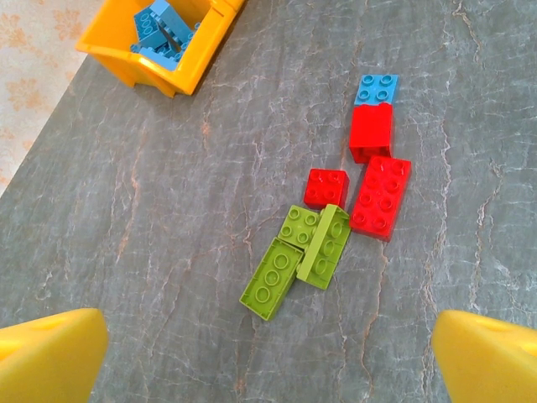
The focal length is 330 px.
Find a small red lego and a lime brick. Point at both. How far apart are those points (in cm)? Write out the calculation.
Small red lego: pixel (381, 193), depth ~ 25.8 cm
Lime brick: pixel (323, 253), depth ~ 26.3 cm
Difference in the image plane ~ 6.6 cm
Depth difference = 26.3 - 25.8 = 0.5 cm
Distance = sqrt(difference in the image plane**2 + depth difference**2) = sqrt(6.6**2 + 0.5**2) = 6.6 cm
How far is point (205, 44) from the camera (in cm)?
38.8
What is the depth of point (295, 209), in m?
0.28
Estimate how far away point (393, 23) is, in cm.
33.0
